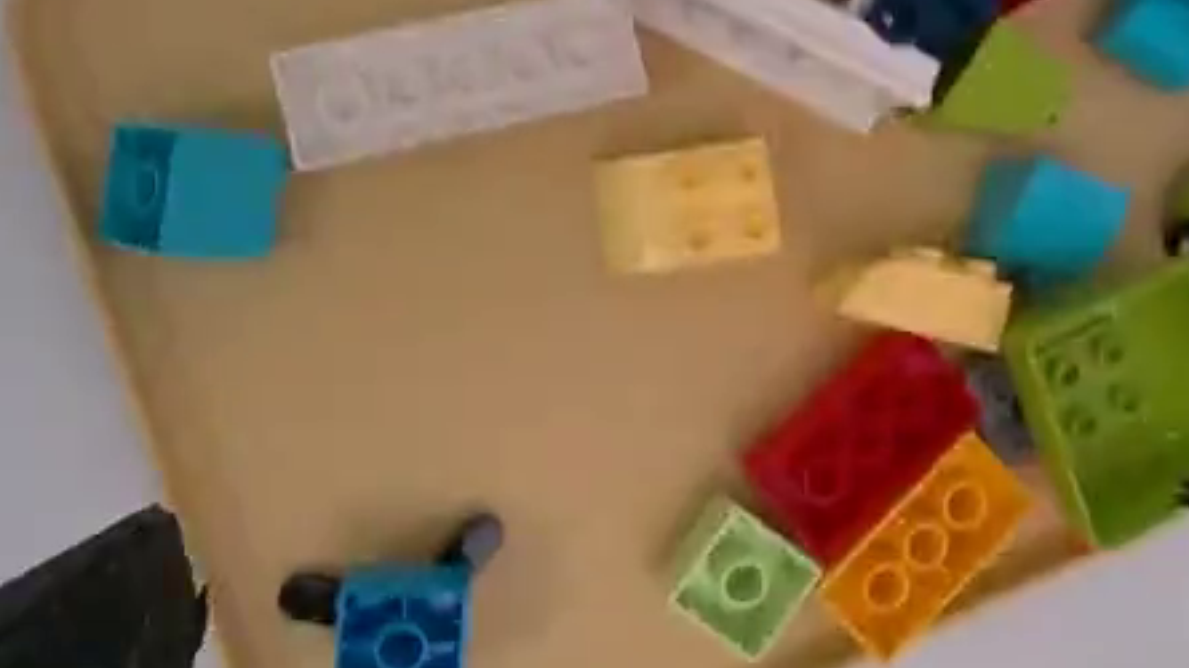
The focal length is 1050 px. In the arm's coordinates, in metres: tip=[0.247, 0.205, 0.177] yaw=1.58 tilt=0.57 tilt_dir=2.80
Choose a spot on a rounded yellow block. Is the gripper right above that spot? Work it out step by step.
Rounded yellow block: pixel (920, 297)
Going straight down, the gripper lands at: (547, 354)
Offset right in the picture ≈ 0.099 m
Offset up in the picture ≈ 0.016 m
Picture right, in the arm's axes = (cos(yaw), sin(yaw)) = (cos(1.58), sin(1.58)) = (-0.009, 1.000)
Picture up, in the arm's axes = (-sin(yaw), cos(yaw)) = (-1.000, -0.009)
Move = offset right * picture right + offset up * picture up = 0.099 * (-0.009, 1.000) + 0.016 * (-1.000, -0.009) = (-0.017, 0.099) m
New position = tip + move = (0.247, 0.205) + (-0.017, 0.099) = (0.230, 0.304) m
Distance to move = sqrt((-0.017)^2 + 0.099^2) = 0.100 m
Lined up (within 0.02 m)? 0.100 >= 0.02, so no
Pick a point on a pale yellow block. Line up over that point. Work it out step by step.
Pale yellow block: pixel (693, 207)
Going straight down, the gripper lands at: (547, 354)
Offset right in the picture ≈ 0.038 m
Offset up in the picture ≈ 0.042 m
Picture right, in the arm's axes = (cos(yaw), sin(yaw)) = (cos(1.58), sin(1.58)) = (-0.009, 1.000)
Picture up, in the arm's axes = (-sin(yaw), cos(yaw)) = (-1.000, -0.009)
Move = offset right * picture right + offset up * picture up = 0.038 * (-0.009, 1.000) + 0.042 * (-1.000, -0.009) = (-0.042, 0.038) m
New position = tip + move = (0.247, 0.205) + (-0.042, 0.038) = (0.205, 0.243) m
Distance to move = sqrt((-0.042)^2 + 0.038^2) = 0.057 m
Lined up to begin with (within 0.02 m)? 0.057 >= 0.02, so no
